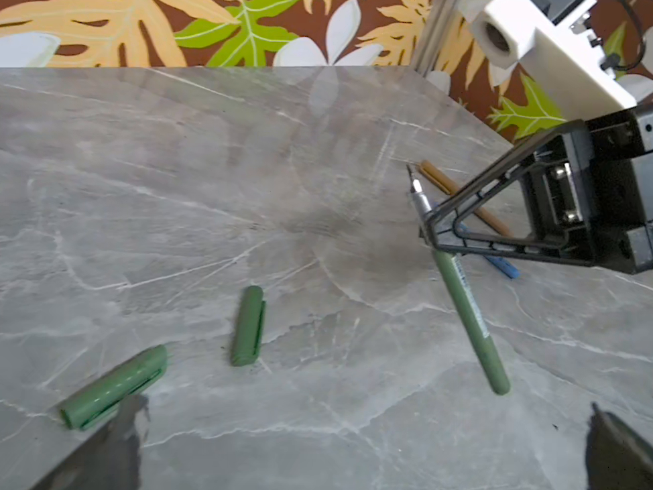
- lateral gap from the jaws to the mid green pen @ (446,262): right: 1.8 inches
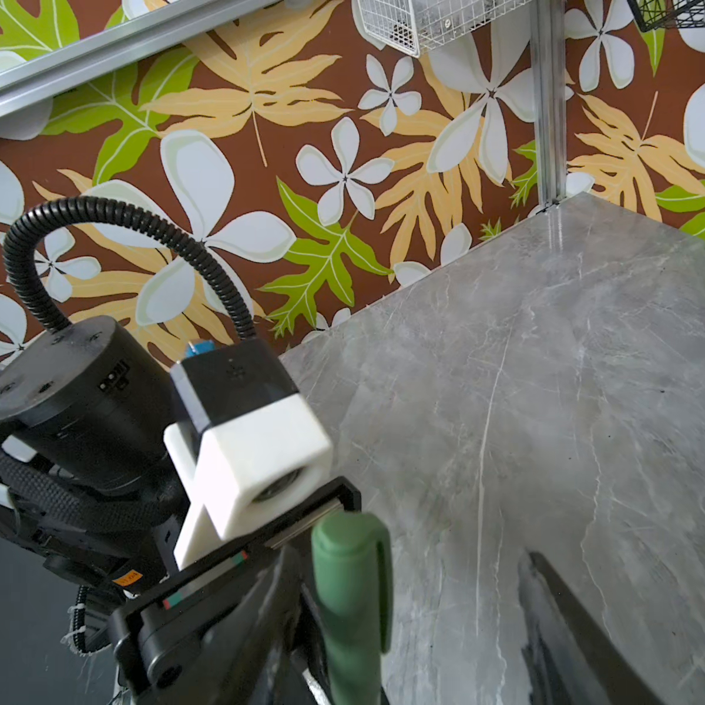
- lateral gap from the jaws to the green pen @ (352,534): left: 0.4 inches
